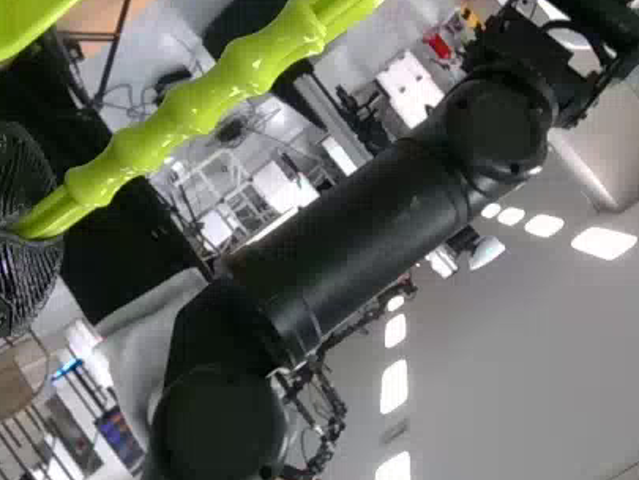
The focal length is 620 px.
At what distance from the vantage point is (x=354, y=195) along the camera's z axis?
1.332ft

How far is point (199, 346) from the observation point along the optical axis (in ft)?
1.302

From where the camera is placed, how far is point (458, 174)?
415 mm

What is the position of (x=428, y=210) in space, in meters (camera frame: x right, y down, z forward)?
(0.069, -0.019, 0.405)

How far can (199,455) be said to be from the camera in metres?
0.348

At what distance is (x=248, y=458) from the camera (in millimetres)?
350

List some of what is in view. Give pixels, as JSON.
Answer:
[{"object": "green basket handle", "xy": [185, 117]}]

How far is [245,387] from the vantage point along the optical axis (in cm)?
36.5

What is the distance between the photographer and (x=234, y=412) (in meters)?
0.356

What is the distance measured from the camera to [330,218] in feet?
1.303
